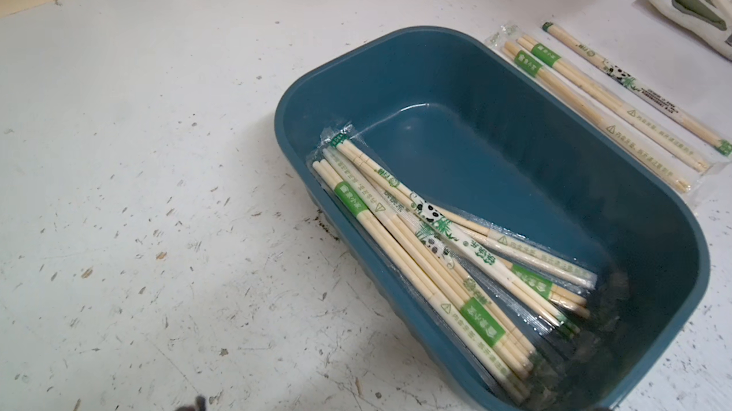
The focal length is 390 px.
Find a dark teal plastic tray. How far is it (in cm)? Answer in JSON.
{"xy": [452, 116], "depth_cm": 33.0}
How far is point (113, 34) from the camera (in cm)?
37.7
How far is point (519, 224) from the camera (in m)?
0.28
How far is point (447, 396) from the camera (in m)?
0.22
